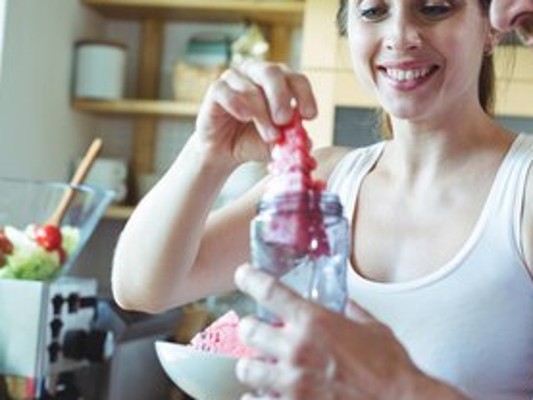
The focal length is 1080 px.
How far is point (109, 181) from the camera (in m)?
2.896
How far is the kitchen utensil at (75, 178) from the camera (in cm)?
196.2
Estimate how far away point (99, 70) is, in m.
2.844
